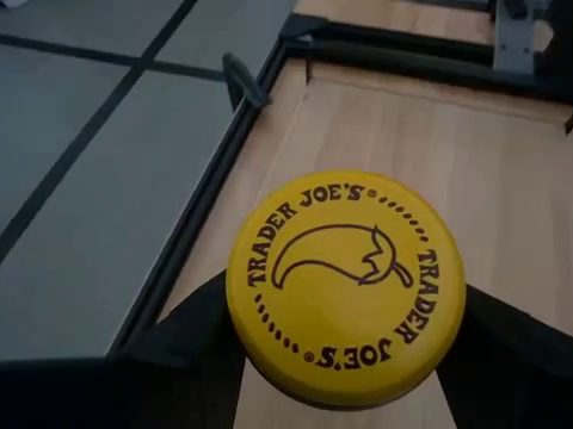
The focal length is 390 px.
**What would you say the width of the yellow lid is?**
About 46 millimetres.

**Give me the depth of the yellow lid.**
Estimated at 74 millimetres.

